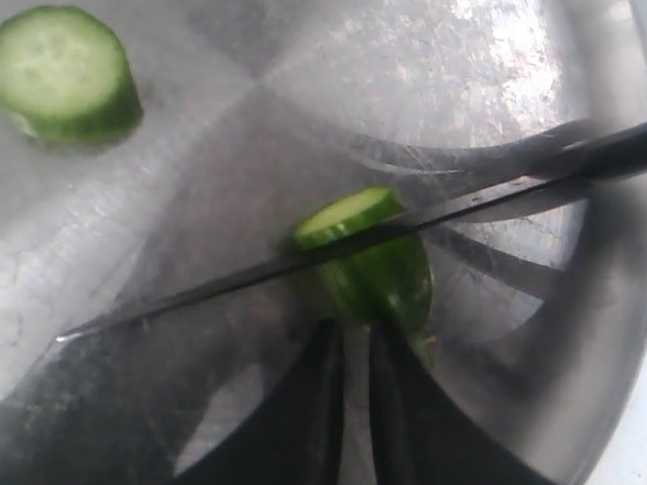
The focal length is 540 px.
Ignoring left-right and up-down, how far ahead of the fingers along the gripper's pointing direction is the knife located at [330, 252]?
~0.3 inches
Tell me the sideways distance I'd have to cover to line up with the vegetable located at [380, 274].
right by 0.2 inches
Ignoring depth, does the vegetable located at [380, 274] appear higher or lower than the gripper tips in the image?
higher
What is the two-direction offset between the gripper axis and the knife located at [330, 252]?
left by 0.2 inches / up by 0.9 inches
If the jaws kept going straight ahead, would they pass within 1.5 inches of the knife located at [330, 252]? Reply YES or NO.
YES
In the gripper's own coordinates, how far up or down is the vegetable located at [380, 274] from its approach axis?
up by 0.7 inches
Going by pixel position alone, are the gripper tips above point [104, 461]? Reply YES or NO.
YES
